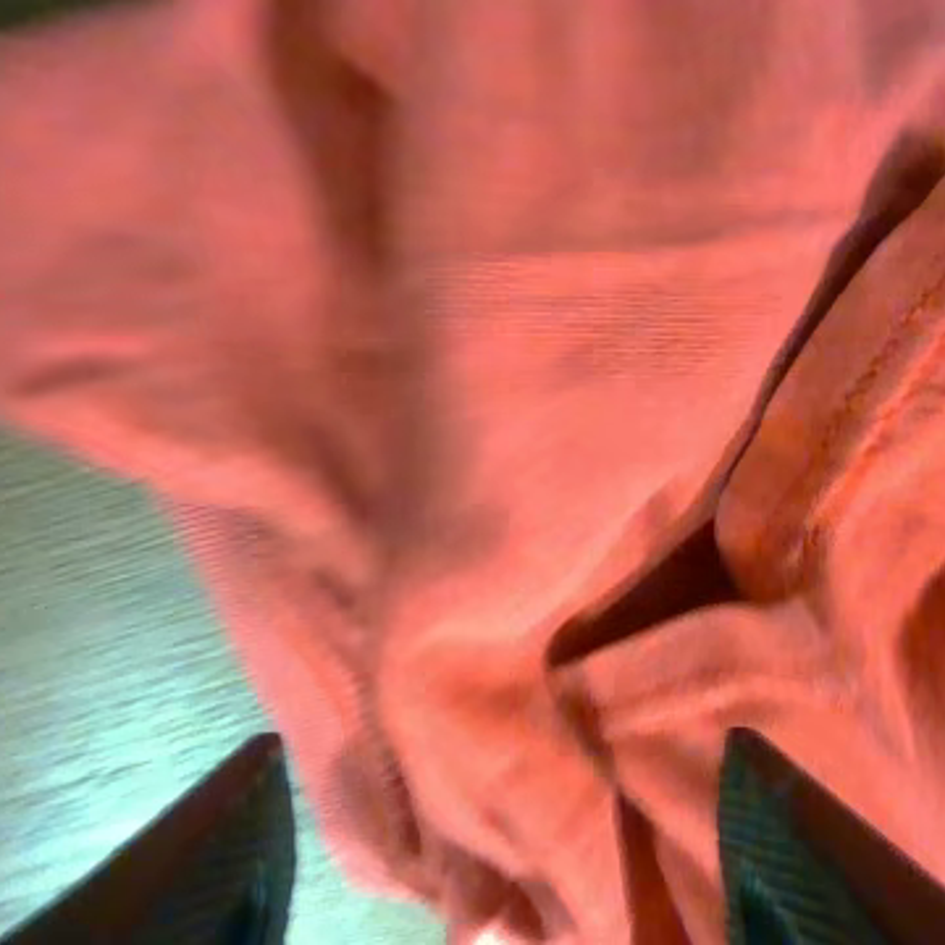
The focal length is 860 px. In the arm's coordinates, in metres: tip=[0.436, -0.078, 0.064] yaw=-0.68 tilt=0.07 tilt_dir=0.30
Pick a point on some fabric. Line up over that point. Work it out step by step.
Fabric: at (704, 363)
Where the gripper would land: (495, 575)
Offset right in the picture ≈ 0.033 m
Offset up in the picture ≈ 0.032 m
Picture right, in the arm's axes = (cos(yaw), sin(yaw)) = (cos(-0.68), sin(-0.68)) = (0.778, -0.629)
Picture up, in the arm's axes = (-sin(yaw), cos(yaw)) = (0.629, 0.778)
Move = offset right × picture right + offset up × picture up = 0.033 × (0.778, -0.629) + 0.032 × (0.629, 0.778) = (0.046, 0.004) m
New position = tip + move = (0.436, -0.078) + (0.046, 0.004) = (0.482, -0.074) m
Length of the move = √(0.046² + 0.004²) = 0.046 m
Lined up already (within 0.02 m)? 0.046 ≥ 0.02, so no
